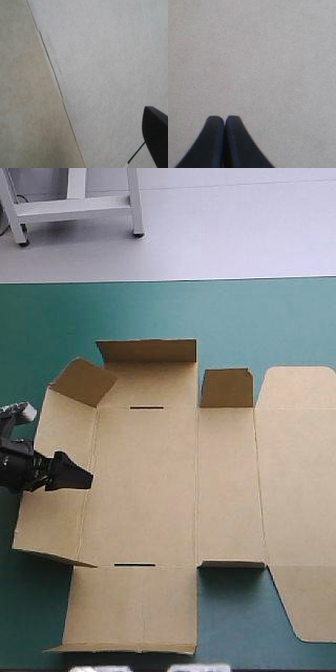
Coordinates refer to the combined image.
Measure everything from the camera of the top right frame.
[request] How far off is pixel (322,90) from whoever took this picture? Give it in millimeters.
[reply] ~305 millimeters.
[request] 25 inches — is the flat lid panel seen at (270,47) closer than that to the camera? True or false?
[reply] True.
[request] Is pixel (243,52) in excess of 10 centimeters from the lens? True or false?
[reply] True.
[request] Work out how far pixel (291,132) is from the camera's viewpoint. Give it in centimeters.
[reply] ~28.9 centimeters.
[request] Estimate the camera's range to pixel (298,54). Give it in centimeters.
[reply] ~31.2 centimeters.
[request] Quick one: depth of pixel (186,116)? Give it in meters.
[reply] ~0.277 meters.
